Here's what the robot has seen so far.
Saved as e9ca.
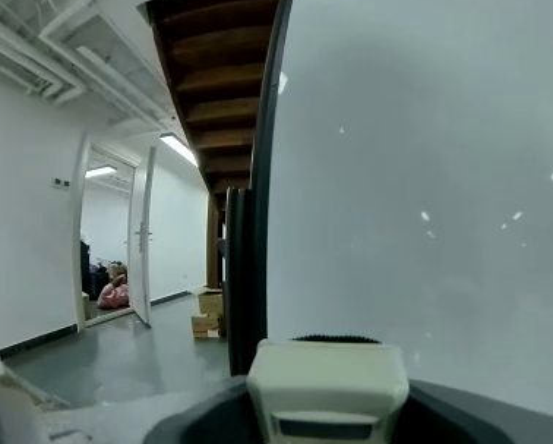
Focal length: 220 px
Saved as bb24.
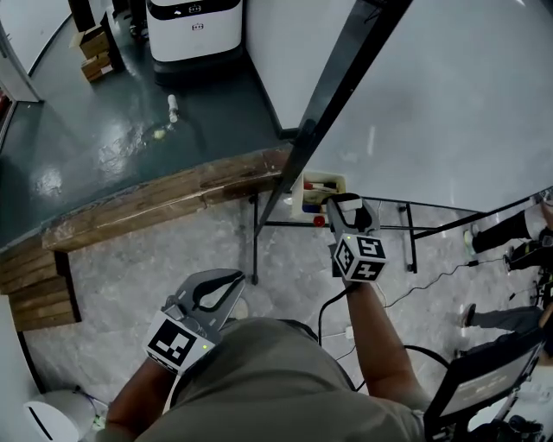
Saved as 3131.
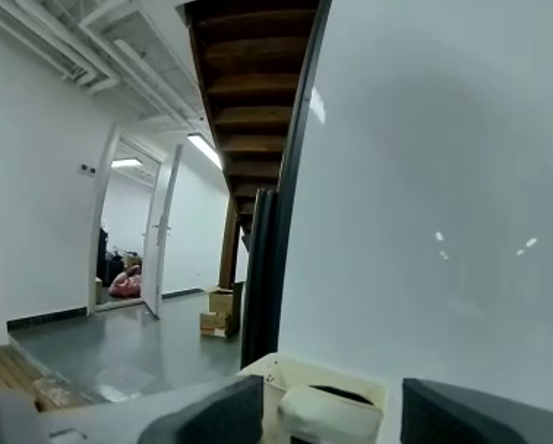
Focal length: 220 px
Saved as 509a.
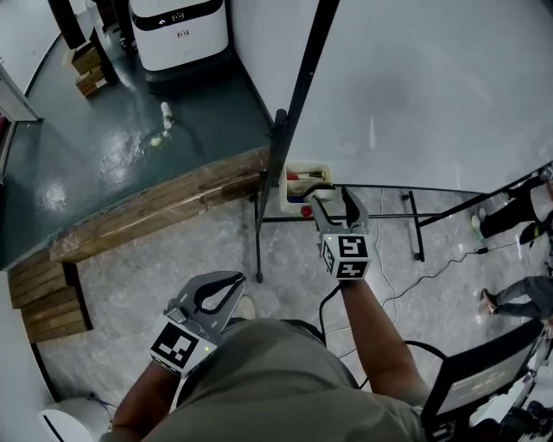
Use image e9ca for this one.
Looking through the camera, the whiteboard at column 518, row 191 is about one hundred six millimetres away.
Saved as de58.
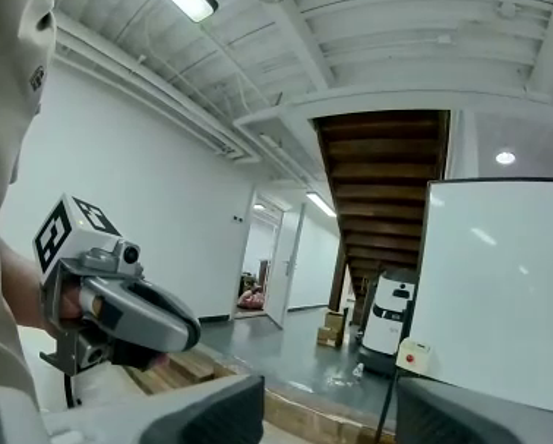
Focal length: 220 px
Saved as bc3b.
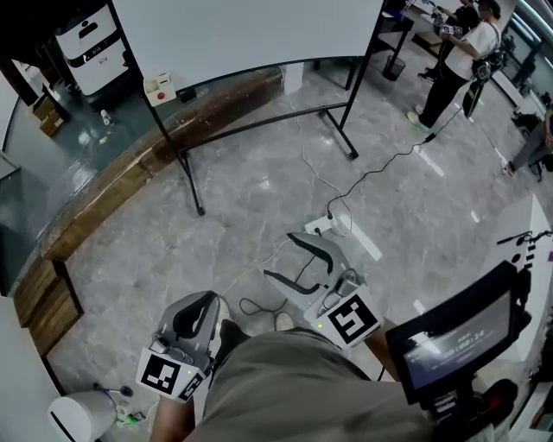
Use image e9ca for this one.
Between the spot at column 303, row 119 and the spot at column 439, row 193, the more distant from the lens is the spot at column 303, row 119.
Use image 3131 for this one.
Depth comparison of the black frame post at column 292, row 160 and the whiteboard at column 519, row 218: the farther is the black frame post.
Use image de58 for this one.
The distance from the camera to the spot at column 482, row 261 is six hundred thirteen millimetres.
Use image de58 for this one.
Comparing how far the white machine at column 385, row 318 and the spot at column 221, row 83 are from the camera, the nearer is the white machine at column 385, row 318.
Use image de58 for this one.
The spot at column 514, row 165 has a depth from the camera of one thousand three hundred thirty-one millimetres.
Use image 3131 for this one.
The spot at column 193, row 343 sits one thousand seven hundred forty-eight millimetres from the camera.
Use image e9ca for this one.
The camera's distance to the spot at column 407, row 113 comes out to one hundred fifty-six millimetres.
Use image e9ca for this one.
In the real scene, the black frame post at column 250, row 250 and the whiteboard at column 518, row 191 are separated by two hundred twenty-five millimetres, point to point.
